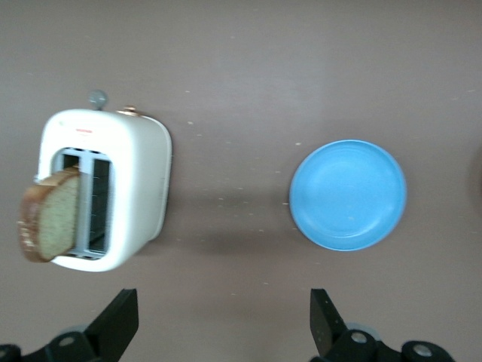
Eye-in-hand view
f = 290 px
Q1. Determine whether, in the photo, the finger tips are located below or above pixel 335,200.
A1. below

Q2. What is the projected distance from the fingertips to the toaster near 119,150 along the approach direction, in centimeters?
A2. 21.9 cm

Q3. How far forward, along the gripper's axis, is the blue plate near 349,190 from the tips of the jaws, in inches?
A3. 14.3 in

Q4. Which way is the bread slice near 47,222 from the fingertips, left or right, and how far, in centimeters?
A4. left by 21.8 cm

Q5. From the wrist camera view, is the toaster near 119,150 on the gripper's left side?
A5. yes

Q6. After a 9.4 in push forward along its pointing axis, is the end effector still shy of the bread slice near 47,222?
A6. no

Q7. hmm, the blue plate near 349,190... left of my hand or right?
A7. right

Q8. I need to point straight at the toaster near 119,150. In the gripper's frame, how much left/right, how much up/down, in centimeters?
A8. left by 15.0 cm, up by 8.7 cm

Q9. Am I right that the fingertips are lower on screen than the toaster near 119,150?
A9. yes

